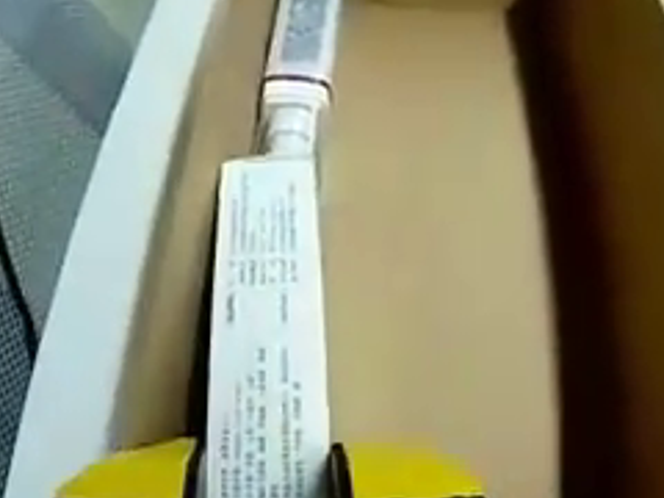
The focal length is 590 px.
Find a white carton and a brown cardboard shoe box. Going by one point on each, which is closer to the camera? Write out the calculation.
White carton: pixel (269, 432), depth ≈ 12.3 cm
Brown cardboard shoe box: pixel (612, 261), depth ≈ 19.3 cm
Comparison: 12.3 < 19.3
Closer to the camera: white carton
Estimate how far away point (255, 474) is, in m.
0.12
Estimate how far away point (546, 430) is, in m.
0.18
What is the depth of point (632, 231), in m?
0.18
